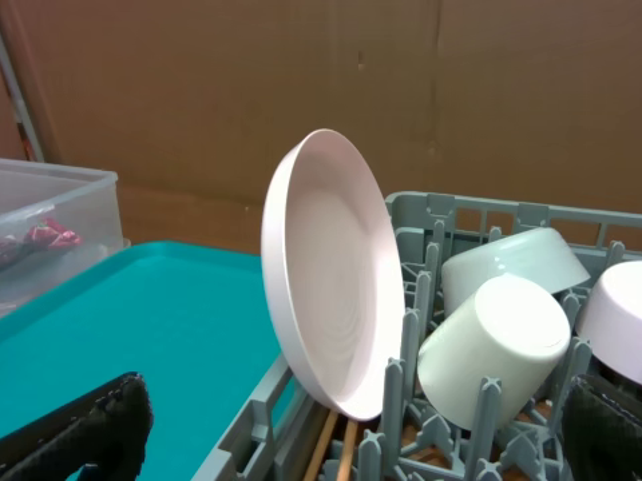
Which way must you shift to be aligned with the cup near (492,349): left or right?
right
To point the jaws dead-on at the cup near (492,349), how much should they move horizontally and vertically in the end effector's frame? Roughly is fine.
73 mm to the right, 79 mm down
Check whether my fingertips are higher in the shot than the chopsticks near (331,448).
yes
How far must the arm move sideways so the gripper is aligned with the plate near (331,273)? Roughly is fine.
18 mm to the left
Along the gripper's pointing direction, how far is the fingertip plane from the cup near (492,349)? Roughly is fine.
~115 mm
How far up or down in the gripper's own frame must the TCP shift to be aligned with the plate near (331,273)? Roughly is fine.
75 mm down
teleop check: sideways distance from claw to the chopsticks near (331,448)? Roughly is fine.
16 mm to the left
